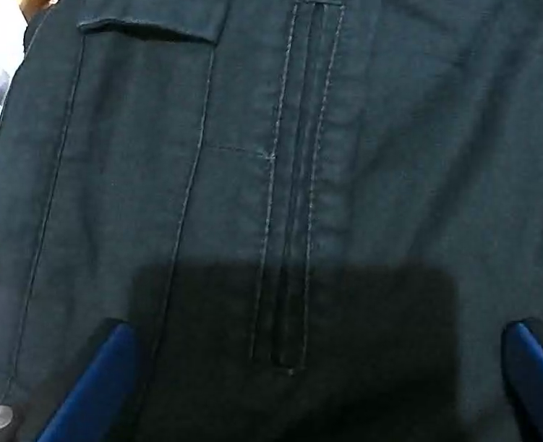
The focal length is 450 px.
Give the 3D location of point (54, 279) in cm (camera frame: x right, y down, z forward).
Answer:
(-5.8, 1.6, 10.8)

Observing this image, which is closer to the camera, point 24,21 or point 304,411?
point 304,411

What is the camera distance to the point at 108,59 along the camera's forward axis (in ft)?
0.384

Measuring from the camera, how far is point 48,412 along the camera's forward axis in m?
0.075

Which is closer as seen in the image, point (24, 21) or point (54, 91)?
point (54, 91)

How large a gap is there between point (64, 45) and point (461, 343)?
143 mm

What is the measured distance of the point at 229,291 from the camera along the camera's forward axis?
0.115 meters

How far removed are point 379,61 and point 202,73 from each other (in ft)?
0.161

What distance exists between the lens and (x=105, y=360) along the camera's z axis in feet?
0.315

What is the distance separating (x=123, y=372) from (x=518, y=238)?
107 mm

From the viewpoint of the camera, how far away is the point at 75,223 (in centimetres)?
11.1

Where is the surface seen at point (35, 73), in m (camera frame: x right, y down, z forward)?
(-0.073, -0.043, 0.116)

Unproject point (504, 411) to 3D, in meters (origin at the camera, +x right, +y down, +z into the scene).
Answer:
(0.060, 0.052, 0.099)

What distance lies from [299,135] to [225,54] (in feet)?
0.105

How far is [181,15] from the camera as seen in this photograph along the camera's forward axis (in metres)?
0.117

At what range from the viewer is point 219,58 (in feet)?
0.384

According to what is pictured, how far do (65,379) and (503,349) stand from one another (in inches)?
4.21

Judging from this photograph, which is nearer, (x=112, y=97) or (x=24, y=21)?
(x=112, y=97)

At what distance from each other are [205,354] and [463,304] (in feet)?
0.229

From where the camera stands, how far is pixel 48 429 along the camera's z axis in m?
0.071

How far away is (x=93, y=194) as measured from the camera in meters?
0.113
